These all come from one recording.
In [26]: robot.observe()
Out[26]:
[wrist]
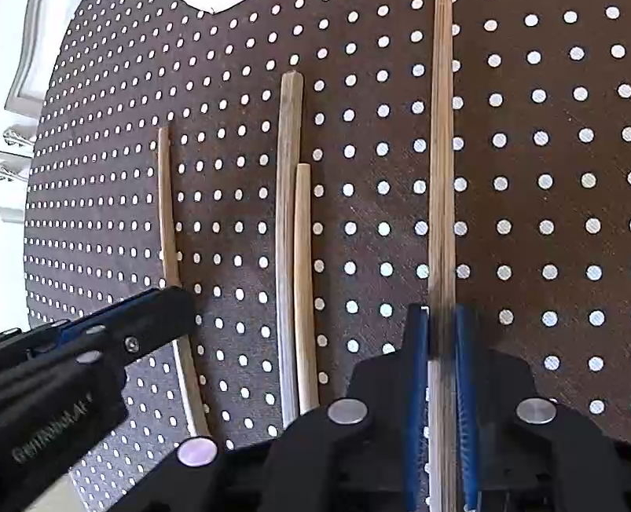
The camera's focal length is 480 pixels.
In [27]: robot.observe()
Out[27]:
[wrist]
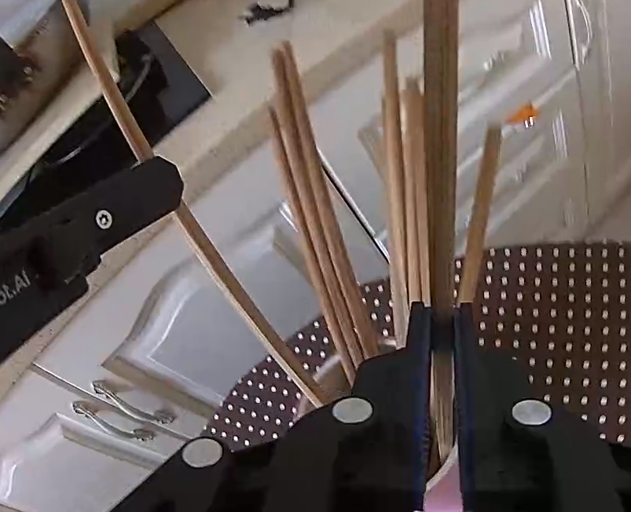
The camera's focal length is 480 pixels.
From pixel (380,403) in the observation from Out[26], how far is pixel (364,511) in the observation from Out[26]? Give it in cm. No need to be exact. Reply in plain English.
Straight line: 2 cm.
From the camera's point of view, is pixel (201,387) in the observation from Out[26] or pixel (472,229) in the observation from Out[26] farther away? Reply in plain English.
I'd go with pixel (201,387) in the observation from Out[26].
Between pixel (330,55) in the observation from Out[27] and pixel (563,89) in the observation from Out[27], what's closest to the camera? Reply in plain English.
Pixel (330,55) in the observation from Out[27] is closest.
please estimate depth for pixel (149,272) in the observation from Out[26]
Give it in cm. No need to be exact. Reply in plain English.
Looks like 24 cm.
